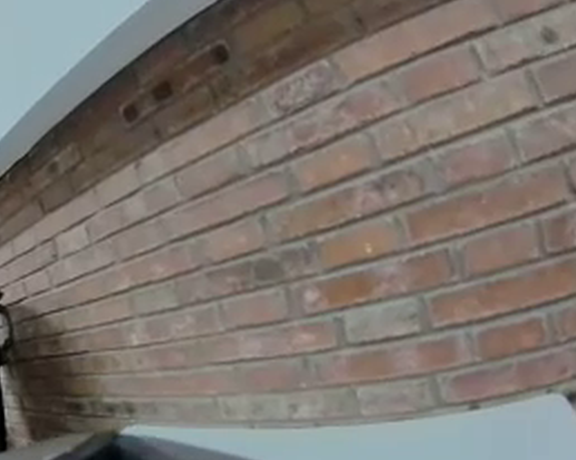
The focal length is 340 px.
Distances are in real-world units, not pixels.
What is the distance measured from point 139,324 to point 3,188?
0.53 metres

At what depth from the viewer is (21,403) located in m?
0.71

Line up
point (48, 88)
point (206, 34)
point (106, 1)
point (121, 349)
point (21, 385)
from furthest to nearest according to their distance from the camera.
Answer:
point (21, 385) > point (121, 349) > point (206, 34) > point (48, 88) > point (106, 1)

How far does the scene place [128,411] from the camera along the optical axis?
0.61 metres

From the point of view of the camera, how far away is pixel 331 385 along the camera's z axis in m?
0.52

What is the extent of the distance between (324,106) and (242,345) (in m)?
0.39

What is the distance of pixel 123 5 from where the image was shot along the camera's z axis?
0.39 meters

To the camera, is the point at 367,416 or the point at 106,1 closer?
the point at 106,1

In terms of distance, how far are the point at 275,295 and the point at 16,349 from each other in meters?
0.77

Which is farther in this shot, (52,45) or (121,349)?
(121,349)

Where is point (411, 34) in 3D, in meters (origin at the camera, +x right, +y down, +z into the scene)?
(0.180, -0.256, 0.460)

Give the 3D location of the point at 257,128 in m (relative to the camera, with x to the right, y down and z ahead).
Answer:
(-0.039, -0.152, 0.516)

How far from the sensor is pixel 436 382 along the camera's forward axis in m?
0.48

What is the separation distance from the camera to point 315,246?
0.51m

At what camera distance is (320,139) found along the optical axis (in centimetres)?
49.9

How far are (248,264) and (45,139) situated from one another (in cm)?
52.7

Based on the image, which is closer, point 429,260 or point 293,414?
point 429,260

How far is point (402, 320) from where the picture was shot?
49.2cm

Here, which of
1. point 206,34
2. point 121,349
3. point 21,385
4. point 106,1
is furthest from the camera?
point 21,385

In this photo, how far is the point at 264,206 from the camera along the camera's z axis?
20.61 inches

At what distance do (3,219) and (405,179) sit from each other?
2.908 ft

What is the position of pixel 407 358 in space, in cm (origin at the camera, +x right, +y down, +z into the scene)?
(17.8, 17.4, 49.3)

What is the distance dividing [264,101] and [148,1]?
0.21 meters
